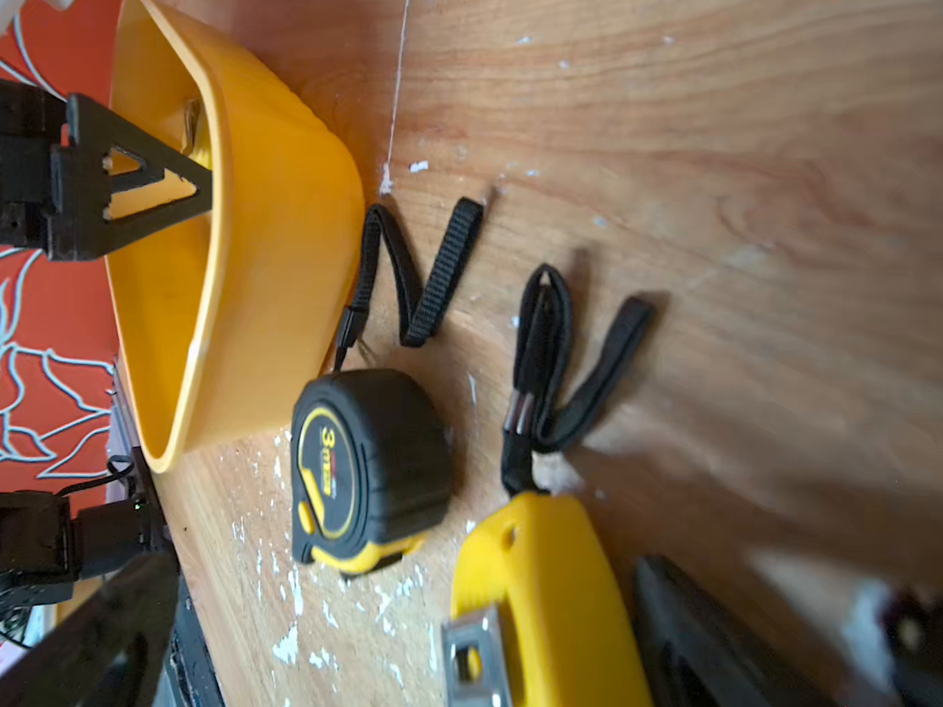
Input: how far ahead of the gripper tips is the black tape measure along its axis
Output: about 0.039 m
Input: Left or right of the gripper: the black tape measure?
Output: left
